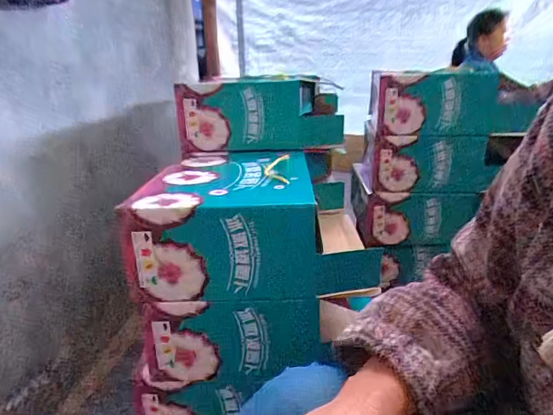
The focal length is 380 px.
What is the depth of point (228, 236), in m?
0.595
